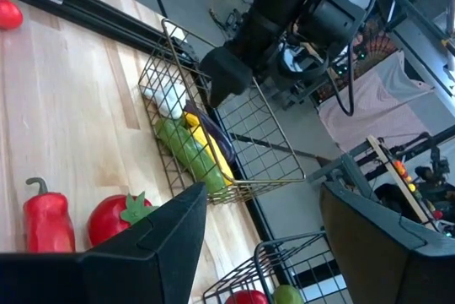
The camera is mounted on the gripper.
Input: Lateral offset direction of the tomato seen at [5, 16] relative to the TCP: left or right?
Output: Left for the tomato seen at [5, 16].
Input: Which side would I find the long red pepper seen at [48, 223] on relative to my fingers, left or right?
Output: Left, that's it.
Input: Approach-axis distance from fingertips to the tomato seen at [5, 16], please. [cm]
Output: The tomato seen at [5, 16] is 26.7 centimeters ahead.
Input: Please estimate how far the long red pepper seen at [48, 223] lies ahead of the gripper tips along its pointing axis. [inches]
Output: 4.0 inches or so.
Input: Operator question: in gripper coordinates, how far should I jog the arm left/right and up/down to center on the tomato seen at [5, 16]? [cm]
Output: Move the gripper 29.8 centimeters to the left and 9.0 centimeters up.
